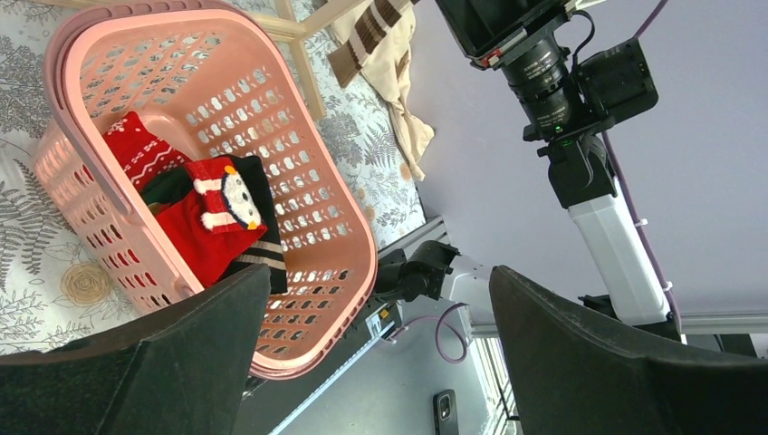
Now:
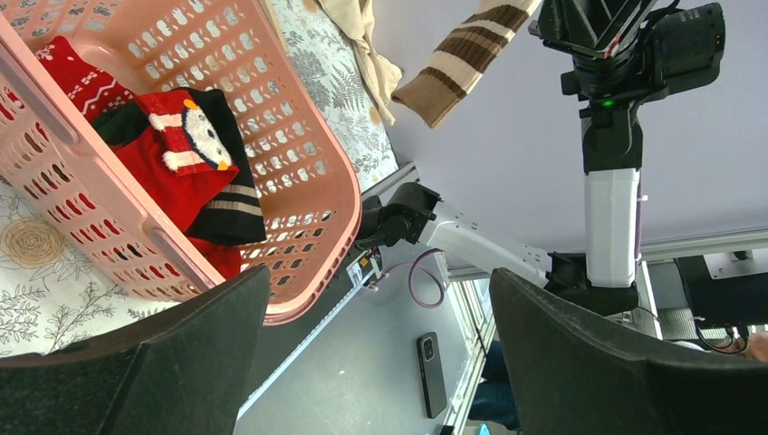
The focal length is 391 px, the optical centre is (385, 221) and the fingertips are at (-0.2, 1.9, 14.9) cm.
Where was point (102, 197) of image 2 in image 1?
[145, 256]
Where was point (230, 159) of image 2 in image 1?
[260, 219]
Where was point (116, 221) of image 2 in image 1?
[154, 276]
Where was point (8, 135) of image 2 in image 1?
[80, 197]
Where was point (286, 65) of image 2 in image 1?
[315, 138]
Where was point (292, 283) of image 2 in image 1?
[304, 339]
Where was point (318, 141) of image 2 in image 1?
[340, 205]
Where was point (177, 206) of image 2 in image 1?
[208, 260]
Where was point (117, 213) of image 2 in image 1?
[155, 271]
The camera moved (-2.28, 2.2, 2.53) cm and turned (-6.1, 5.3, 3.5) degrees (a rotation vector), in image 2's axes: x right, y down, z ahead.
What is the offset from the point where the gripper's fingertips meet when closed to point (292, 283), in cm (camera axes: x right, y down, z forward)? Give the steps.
In image 1: (304, 339)
Lens distortion: small
Without the rotation = (304, 339) rotated by (6.1, -5.3, -3.5) degrees = (274, 303)
Disparity in y = 303 − 283 = 20 px
Pixels from centre = 303 − 221 = 82 px
Depth = (focal length × move down − pixels from centre × move ahead) ÷ disparity = (391 × 2.2 − 82 × 2.53) ÷ 20 = (860.2 − 207.46) ÷ 20 = 652.74 ÷ 20 = 32.6 cm
Right of the camera = (x − centre x) × depth ÷ focal length = (292 − 385) × 32.6 ÷ 391 = -7.8 cm
Down from the camera = (y − centre y) × depth ÷ focal length = (283 − 221) × 32.6 ÷ 391 = 5.2 cm
From the fingertips = (right, down, depth) − fingertips = (-7.8, 5.2, 32.6) − (-0.2, 1.9, 14.9) = (-7.6, 3.3, 17.7) cm
Between the fingers? no
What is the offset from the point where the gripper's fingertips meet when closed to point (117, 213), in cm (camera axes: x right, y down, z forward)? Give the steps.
In image 1: (155, 271)
Lens distortion: small
Without the rotation = (155, 271) rotated by (6.1, -5.3, -3.5) degrees = (109, 247)
Disparity in y = 247 − 213 = 34 px
Pixels from centre = 247 − 221 = 26 px
Depth = (focal length × move down − pixels from centre × move ahead) ÷ disparity = (391 × 2.2 − 26 × 2.53) ÷ 34 = (860.2 − 65.78) ÷ 34 = 794.42 ÷ 34 = 23.4 cm
Right of the camera ≈ -16.3 cm
Down from the camera ≈ -0.5 cm
From the fingertips = (right, down, depth) − fingertips = (-16.3, -0.5, 23.4) − (-0.2, 1.9, 14.9) = (-16.1, -2.4, 8.5) cm
Between the fingers? no
